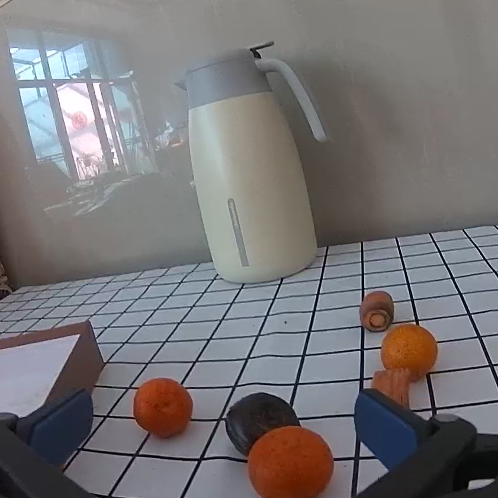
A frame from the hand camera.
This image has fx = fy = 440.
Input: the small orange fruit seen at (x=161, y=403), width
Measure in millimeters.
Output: 40 mm
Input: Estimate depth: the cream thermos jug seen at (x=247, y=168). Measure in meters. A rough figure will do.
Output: 0.48 m
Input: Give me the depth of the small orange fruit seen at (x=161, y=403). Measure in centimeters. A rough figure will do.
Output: 27 cm
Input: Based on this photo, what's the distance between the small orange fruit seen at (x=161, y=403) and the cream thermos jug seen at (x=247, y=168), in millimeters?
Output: 295 mm
